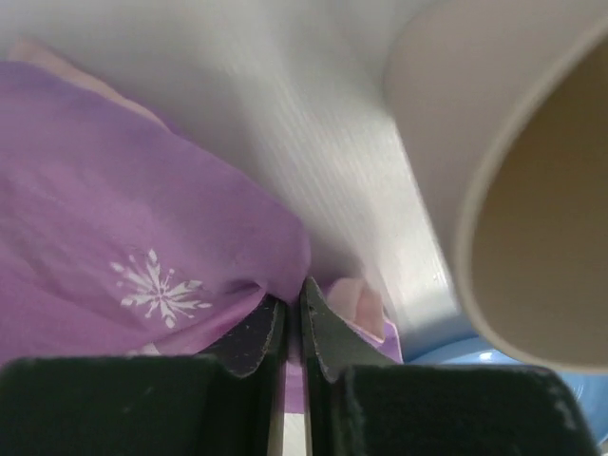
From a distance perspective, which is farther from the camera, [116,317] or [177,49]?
[116,317]

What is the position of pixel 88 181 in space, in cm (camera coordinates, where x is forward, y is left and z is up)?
(16.8, 9.8, 2.2)

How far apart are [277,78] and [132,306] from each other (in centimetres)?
14.1

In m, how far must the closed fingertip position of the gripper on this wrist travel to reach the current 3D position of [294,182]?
0.066

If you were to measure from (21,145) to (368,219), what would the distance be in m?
0.170

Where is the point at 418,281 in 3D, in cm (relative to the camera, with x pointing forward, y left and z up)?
(23.7, -7.3, -3.2)

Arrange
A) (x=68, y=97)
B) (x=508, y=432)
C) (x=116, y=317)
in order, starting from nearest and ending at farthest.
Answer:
(x=508, y=432)
(x=68, y=97)
(x=116, y=317)

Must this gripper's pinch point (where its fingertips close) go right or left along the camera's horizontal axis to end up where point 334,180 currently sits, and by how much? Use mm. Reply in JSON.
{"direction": "right", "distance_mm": 20}

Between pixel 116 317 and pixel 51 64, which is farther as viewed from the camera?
pixel 116 317

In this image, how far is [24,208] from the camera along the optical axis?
177 mm

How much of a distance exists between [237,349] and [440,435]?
2.19 inches

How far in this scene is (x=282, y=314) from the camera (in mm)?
104

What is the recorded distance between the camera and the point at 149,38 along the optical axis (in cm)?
15.8

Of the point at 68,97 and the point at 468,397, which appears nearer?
the point at 468,397

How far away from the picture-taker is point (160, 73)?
16.5cm

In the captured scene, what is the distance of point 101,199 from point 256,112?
8.3cm

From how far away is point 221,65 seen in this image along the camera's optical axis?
0.540ft

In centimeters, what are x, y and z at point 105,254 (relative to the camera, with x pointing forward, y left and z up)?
(19.0, 10.2, -1.2)

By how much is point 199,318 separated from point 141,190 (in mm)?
73

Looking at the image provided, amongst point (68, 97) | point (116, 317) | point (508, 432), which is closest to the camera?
point (508, 432)

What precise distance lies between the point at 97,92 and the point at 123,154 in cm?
2.8

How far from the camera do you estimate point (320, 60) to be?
0.540 ft

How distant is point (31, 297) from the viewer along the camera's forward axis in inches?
7.83

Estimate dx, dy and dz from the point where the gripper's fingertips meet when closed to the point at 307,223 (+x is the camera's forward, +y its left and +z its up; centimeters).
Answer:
(6.2, -0.6, 2.4)

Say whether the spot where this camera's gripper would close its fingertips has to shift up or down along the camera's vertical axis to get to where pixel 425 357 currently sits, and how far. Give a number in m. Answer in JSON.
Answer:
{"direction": "down", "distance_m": 0.069}

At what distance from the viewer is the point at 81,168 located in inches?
6.53

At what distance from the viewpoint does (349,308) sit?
8.30 inches
